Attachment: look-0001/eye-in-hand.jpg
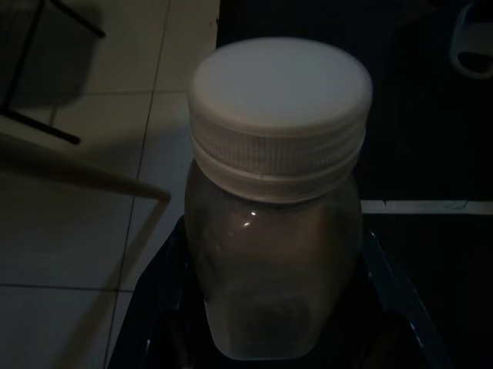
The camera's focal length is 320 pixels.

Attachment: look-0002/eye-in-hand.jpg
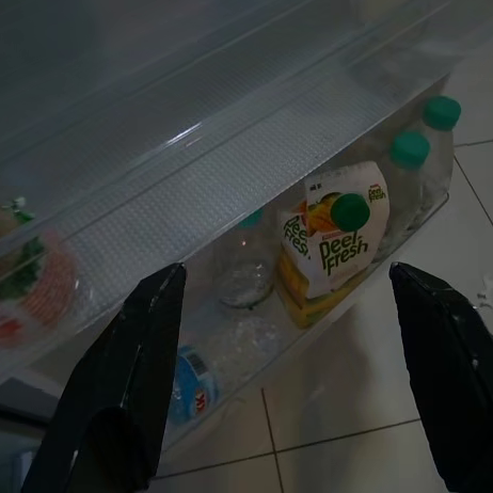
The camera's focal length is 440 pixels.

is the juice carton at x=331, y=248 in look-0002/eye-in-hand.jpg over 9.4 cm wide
no

